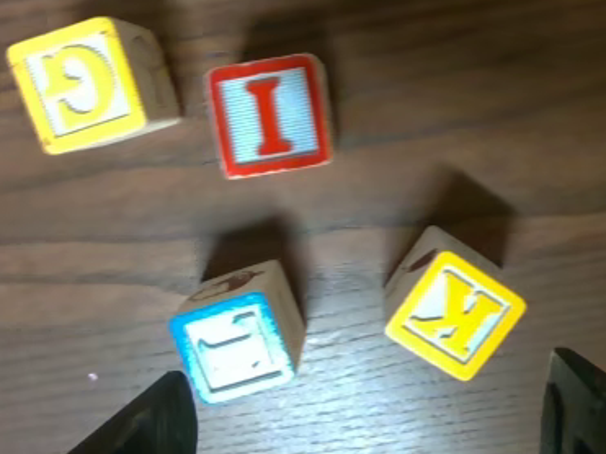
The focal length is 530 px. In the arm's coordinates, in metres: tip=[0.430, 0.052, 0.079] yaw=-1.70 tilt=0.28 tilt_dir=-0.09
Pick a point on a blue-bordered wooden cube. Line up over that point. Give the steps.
Blue-bordered wooden cube: at (239, 333)
Spot straight below the gripper: (358, 275)
Offset right in the picture ≈ -0.034 m
Offset up in the picture ≈ -0.009 m
Picture right, in the arm's axes = (cos(yaw), sin(yaw)) = (cos(-1.70), sin(-1.70)) = (-0.129, -0.992)
Picture up, in the arm's axes = (-sin(yaw), cos(yaw)) = (0.992, -0.129)
Move = offset right × picture right + offset up × picture up = -0.034 × (-0.129, -0.992) + (-0.009) × (0.992, -0.129) = (-0.005, 0.035) m
Target = tip + move = (0.430, 0.052) + (-0.005, 0.035) = (0.425, 0.087) m
Distance to move = √((-0.005)² + 0.035²) = 0.035 m
Lined up before the move (within 0.02 m)? 0.035 ≥ 0.02, so no
